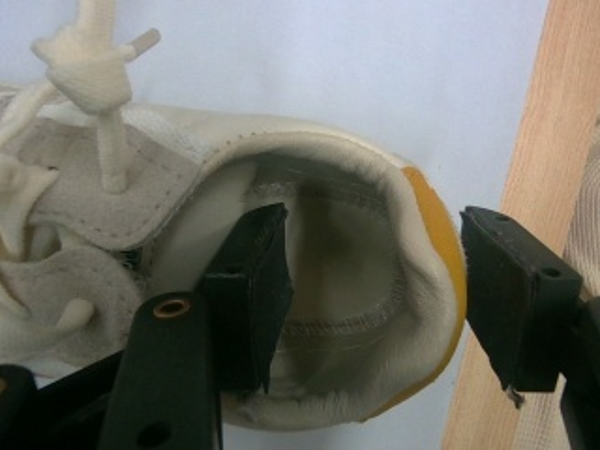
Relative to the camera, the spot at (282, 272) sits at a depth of 0.091 meters.
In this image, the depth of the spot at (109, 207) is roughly 0.069 meters.
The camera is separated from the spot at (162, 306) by 0.068 meters.
